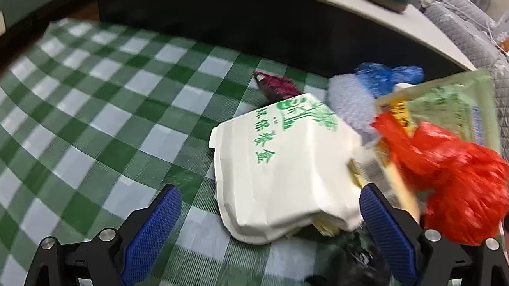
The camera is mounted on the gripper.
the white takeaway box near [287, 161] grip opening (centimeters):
11
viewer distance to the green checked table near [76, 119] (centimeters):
17
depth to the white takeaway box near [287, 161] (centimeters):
14
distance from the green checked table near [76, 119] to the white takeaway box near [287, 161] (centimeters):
20
